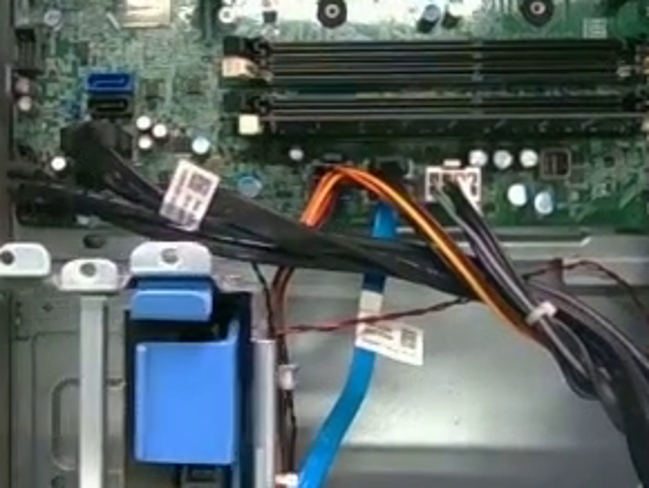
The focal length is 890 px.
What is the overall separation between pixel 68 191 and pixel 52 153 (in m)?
0.055

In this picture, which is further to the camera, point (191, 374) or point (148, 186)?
point (148, 186)

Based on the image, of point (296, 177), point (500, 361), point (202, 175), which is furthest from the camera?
point (500, 361)

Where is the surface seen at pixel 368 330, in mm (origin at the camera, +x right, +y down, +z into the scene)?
(13, 28, 289)

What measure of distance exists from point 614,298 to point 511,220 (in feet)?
0.168

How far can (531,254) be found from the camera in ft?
1.133

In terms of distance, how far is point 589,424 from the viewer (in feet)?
1.172

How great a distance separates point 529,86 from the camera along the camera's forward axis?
0.336 m

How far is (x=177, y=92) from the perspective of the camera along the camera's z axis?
0.334 metres

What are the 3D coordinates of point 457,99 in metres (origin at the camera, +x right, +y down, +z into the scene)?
(0.047, -0.052, 0.330)

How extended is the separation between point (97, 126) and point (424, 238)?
111 mm

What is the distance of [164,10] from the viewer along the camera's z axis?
33.5cm

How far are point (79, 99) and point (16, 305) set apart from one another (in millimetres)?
85

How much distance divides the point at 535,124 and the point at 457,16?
5.1cm

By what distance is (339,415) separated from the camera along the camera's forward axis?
0.282 metres

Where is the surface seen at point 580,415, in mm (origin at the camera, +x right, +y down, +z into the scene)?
(98, 67, 357)

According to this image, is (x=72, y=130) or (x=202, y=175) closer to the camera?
(x=202, y=175)

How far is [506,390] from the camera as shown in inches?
14.03

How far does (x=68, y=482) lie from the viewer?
0.340m

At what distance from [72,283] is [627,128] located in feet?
0.730

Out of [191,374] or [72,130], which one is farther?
[72,130]

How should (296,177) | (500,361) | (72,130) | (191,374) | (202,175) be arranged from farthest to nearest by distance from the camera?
(500,361)
(296,177)
(72,130)
(202,175)
(191,374)

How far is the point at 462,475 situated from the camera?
1.161ft
